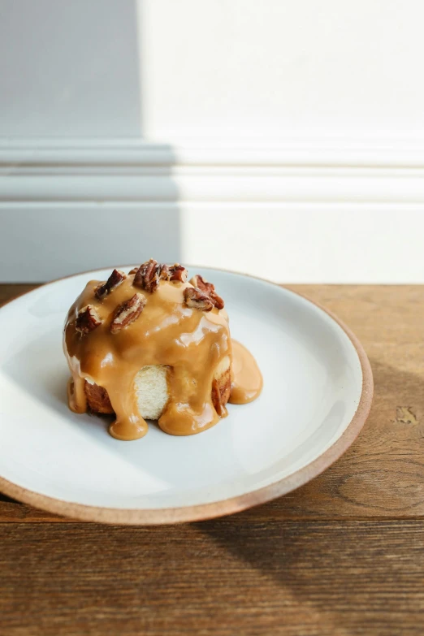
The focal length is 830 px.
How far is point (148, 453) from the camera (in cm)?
35.6
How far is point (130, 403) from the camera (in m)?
0.368
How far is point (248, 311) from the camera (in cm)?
45.1
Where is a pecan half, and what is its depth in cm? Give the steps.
Position in the image: (127, 313)
Endpoints: (110, 331), (144, 296)
Span in the image = √((144 − 110)² + (331 − 296)²) = 49 px
True span ≈ 2.1 cm
Distance from the camera = focal length × true span ÷ span in the image = 830 × 2.1 ÷ 49 = 35.6 cm
